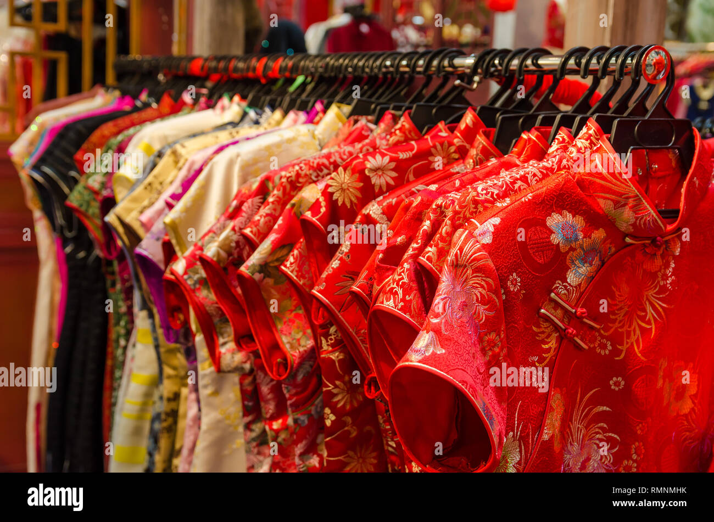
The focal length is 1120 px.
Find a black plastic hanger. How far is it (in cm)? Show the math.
Pixel: (656, 130)
Endpoints: (645, 49), (668, 217)
Size in the image = sqrt((668 - 645)^2 + (217 - 49)^2) = 170 px
Real size: about 22.5 cm
Depth = focal length * real size / size in the image = 1120 * 22.5 / 170 = 148.2 cm
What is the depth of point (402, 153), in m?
1.642
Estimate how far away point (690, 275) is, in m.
1.483
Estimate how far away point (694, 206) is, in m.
1.470
